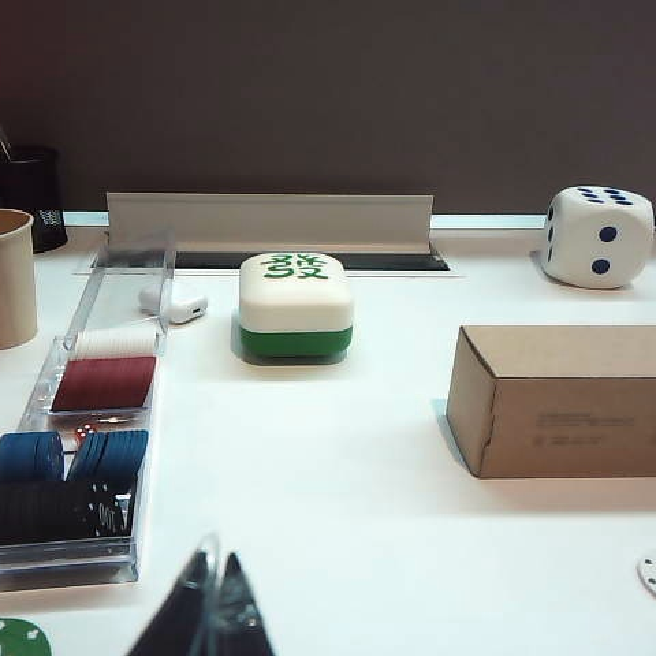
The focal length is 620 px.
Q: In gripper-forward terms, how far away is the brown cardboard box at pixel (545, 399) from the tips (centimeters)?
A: 21.3cm
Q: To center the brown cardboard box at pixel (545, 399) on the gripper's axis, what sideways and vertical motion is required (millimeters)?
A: right by 154mm / down by 117mm
